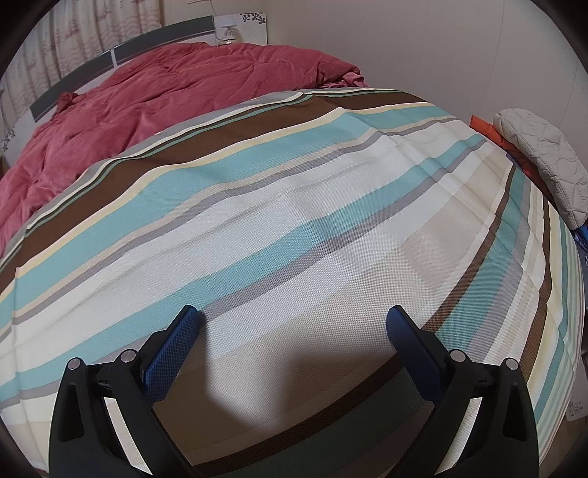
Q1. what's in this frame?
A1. A black two-fingered gripper is over a bed with a striped sheet, with a rumpled red cover at the far left and a pale folded or bunched cloth at the right edge.

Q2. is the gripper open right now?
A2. Yes, its two fingers are spread apart.

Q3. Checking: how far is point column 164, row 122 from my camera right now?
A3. 33.7 cm

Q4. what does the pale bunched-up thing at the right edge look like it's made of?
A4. Quilted fabric

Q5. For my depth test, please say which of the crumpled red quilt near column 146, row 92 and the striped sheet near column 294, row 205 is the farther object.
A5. the crumpled red quilt

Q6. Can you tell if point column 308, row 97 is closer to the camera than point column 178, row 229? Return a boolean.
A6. false

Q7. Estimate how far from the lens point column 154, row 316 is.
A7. 9.9 cm

